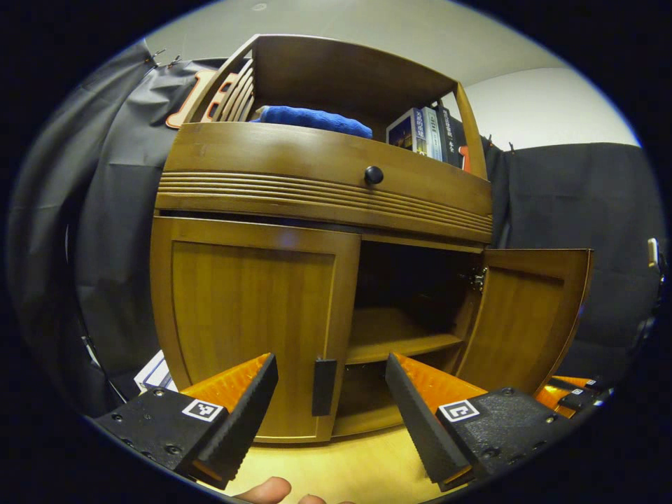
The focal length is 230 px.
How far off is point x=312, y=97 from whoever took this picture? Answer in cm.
Point x=312, y=97 sits about 54.8 centimetres away.
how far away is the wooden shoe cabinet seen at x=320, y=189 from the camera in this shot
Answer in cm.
Around 26.2 centimetres.
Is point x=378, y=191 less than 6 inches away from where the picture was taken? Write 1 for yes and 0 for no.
0
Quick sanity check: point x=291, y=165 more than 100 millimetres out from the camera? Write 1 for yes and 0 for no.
1
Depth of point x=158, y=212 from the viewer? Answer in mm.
I'd say 211 millimetres.
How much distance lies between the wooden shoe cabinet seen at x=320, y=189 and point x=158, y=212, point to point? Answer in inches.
Just about 8.3 inches.
